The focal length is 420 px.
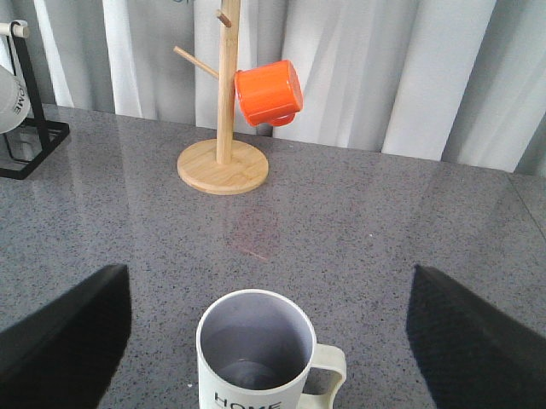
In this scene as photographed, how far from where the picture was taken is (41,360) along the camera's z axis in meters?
0.074

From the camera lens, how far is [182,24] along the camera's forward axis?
2.162 feet

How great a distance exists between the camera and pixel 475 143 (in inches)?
26.28

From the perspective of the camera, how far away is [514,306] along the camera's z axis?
0.461 m

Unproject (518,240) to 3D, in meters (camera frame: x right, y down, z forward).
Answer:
(0.322, 0.060, 0.550)

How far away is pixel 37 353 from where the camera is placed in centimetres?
7.3

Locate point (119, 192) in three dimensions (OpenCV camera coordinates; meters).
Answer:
(-0.196, -0.003, 0.552)

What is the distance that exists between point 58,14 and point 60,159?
221 mm

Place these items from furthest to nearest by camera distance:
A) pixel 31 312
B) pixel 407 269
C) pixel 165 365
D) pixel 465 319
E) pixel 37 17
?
1. pixel 37 17
2. pixel 407 269
3. pixel 31 312
4. pixel 165 365
5. pixel 465 319

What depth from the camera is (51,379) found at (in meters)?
0.077

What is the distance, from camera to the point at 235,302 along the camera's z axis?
12.68 inches

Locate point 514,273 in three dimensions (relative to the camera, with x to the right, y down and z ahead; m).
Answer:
(0.289, 0.094, 0.500)

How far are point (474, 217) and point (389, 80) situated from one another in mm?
236

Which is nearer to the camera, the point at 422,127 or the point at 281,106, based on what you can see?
the point at 281,106

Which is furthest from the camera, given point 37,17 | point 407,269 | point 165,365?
point 37,17

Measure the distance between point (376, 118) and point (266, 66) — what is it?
23.7cm

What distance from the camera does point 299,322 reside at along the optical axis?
1.022ft

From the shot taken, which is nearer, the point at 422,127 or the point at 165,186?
the point at 165,186

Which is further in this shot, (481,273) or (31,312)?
(481,273)

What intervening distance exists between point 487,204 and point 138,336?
0.499m

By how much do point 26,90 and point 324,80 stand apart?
0.404m

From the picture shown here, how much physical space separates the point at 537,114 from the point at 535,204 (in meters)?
0.131

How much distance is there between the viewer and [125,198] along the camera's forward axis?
21.40 inches
